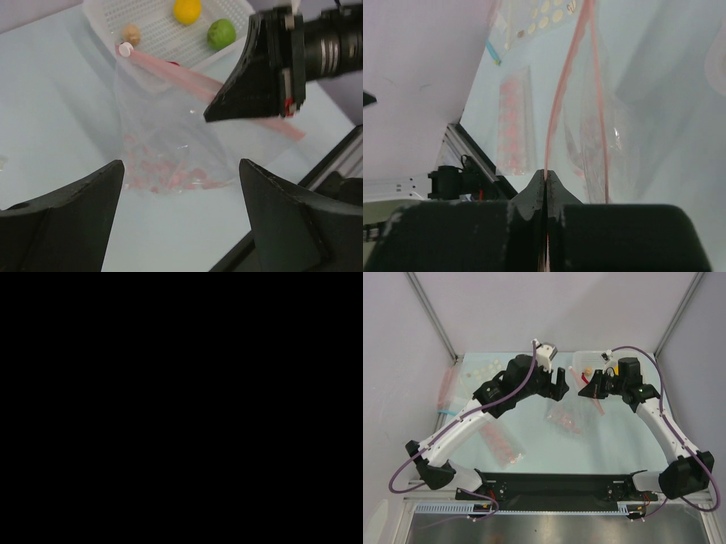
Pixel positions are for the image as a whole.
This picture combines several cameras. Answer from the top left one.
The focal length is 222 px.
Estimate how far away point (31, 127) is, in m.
0.460
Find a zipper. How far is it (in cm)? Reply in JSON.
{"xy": [187, 79], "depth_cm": 25.9}
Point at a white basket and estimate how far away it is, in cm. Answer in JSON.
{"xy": [158, 28], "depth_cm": 58.2}
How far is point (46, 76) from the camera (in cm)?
49.8
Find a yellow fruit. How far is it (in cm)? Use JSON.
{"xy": [187, 10], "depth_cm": 56.2}
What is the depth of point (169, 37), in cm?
58.0
